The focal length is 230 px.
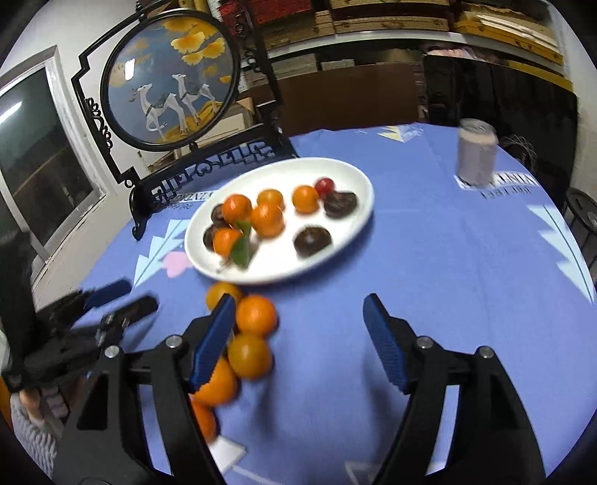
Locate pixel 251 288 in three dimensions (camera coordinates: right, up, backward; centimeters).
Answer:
(-5.2, -5.6, -24.1)

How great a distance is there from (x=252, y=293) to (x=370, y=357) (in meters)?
0.14

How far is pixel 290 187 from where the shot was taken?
1.188ft

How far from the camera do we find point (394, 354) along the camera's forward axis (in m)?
0.07

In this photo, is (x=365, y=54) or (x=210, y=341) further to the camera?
(x=365, y=54)

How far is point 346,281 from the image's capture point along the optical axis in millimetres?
218

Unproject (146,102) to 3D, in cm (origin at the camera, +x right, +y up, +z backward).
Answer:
(-30.2, 26.7, -32.2)

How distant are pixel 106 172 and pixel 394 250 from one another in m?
1.46

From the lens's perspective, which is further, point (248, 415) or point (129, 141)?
point (129, 141)

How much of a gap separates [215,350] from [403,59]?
1204 millimetres

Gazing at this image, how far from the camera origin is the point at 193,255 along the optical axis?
10.16 inches

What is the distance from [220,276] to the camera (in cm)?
21.3

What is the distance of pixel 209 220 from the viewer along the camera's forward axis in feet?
1.09

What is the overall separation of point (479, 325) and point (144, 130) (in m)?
0.59

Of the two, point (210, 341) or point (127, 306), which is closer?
point (210, 341)

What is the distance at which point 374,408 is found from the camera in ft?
0.41

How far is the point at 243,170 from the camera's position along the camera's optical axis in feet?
1.57

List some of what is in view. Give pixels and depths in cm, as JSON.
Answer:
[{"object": "plate", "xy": [355, 179], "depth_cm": 29.9}]
